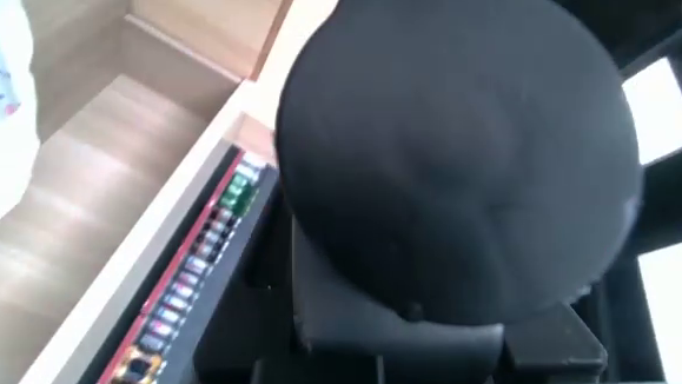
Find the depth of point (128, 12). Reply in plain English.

It's 69 cm away.

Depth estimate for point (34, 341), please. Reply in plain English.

About 51 cm from the camera.

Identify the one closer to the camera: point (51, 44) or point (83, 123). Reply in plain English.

Point (51, 44) is closer.

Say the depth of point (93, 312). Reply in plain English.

Roughly 42 cm from the viewpoint.

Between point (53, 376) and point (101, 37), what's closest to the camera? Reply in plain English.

I'd say point (53, 376).

